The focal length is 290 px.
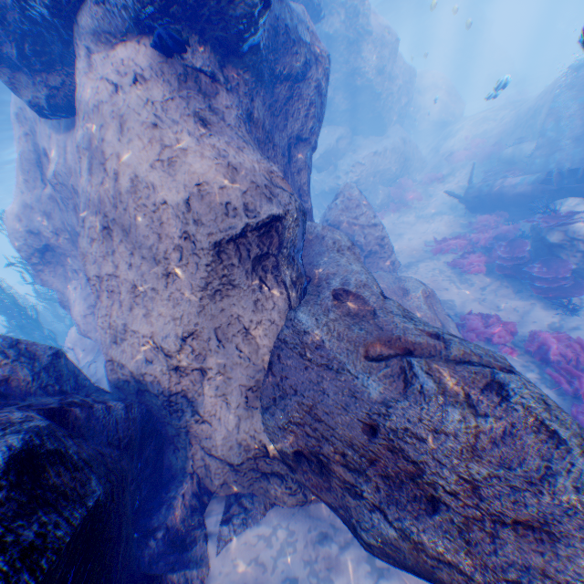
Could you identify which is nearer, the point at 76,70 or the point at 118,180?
the point at 118,180

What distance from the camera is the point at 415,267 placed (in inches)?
491

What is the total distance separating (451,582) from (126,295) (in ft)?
17.9

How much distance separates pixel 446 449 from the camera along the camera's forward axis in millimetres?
3074

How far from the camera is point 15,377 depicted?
153 inches

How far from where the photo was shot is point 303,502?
15.6 ft

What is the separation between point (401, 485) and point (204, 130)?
5.74 m

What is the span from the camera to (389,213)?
18.1m

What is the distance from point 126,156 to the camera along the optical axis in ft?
14.8

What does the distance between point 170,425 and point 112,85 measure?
5681mm

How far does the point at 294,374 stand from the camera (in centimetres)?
427

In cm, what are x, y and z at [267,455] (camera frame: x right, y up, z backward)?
(-36, -247, -439)

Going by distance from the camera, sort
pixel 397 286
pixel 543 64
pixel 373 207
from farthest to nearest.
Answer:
pixel 543 64 > pixel 373 207 > pixel 397 286

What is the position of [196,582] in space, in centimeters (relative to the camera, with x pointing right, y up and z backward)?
(-126, -384, -386)

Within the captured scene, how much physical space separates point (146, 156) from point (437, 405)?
524 centimetres

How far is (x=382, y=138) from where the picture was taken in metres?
21.5

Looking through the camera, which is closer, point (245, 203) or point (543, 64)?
point (245, 203)

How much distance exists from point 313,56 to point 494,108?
21678mm

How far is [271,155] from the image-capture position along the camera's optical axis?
7.04 metres

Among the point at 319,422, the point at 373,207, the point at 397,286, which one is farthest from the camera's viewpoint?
the point at 373,207

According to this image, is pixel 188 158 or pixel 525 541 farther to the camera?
pixel 188 158

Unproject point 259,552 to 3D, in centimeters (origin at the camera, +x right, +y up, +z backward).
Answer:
(-47, -377, -423)

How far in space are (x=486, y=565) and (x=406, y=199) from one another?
1850 centimetres
